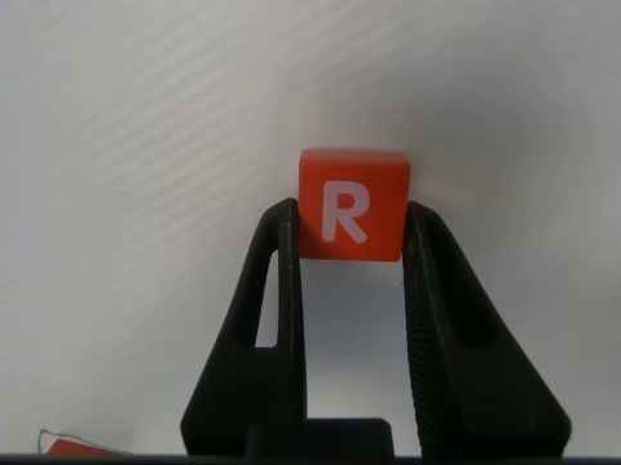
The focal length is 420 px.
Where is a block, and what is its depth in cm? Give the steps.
Position in the image: (355, 181)
Edge pixels: (299, 203), (405, 206)
Size in pixels = sqrt((405 - 299)^2 + (206 - 203)^2) = 106 px
Real size ≈ 2.9 cm
Depth = focal length * real size / size in pixels = 420 * 2.9 / 106 = 11.5 cm
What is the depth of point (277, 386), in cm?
7.3
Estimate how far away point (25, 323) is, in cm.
15.3
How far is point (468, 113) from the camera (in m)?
0.12
